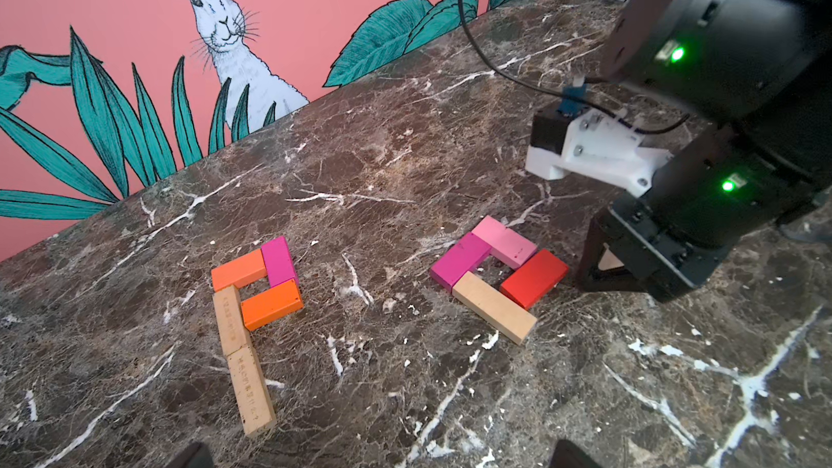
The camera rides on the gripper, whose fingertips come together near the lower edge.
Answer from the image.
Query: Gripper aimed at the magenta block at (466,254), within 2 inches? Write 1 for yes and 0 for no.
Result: 0
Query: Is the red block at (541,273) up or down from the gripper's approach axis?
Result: To aim directly at the red block at (541,273), the end effector must shift, in its own frame, down.
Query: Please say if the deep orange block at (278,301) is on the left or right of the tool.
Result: The deep orange block at (278,301)? left.
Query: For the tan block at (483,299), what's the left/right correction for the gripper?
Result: Close to 3.9 inches to the right.
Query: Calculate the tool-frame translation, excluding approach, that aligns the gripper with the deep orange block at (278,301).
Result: It's 4.0 inches to the left and 4.2 inches down in the gripper's frame.
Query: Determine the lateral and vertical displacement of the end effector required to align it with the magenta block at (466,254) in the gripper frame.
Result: In the gripper frame, pointing the fingers straight at the magenta block at (466,254) calls for a shift of 3.6 inches to the right and 2.5 inches down.
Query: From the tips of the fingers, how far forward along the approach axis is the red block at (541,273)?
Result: 8.9 inches in the pointing direction.
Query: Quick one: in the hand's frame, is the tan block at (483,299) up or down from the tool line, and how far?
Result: The gripper's vertical error to the tan block at (483,299), expressed in its own frame, is 3.4 inches down.
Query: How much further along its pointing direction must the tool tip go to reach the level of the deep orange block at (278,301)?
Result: 9.4 inches or so.
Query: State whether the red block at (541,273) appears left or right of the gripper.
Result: right
